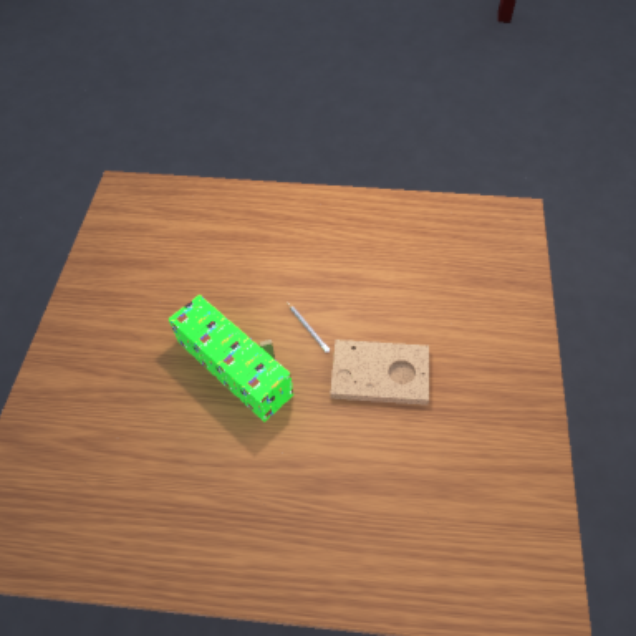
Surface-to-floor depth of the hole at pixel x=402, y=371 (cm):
1.5
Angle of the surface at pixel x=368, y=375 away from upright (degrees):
89
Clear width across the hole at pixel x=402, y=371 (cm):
5.0
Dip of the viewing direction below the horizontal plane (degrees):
57
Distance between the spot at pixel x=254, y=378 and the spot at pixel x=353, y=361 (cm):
19.7
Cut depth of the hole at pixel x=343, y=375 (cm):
0.5
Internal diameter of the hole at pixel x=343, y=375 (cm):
2.8
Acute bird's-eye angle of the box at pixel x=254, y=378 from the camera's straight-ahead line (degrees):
43
